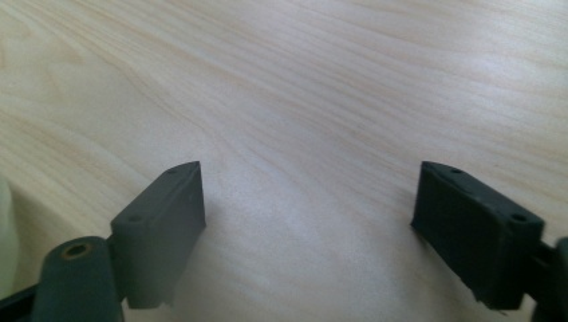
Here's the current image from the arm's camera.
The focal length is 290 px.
Q1. What's the length of the vector from pixel (x=70, y=216) to pixel (x=434, y=303), in centimeters?
A1. 12.8 centimetres

Q2. What's the length of the vector from pixel (x=251, y=264) to pixel (x=90, y=89), in centimeters?
A2. 11.0 centimetres

Q3. What's the length of the vector from pixel (x=177, y=244) to pixel (x=428, y=58), in centimeters?
A3. 13.9 centimetres

Q4. Of the two, pixel (x=251, y=264) and pixel (x=90, y=89), which is closest to the camera?
A4. Pixel (x=251, y=264)

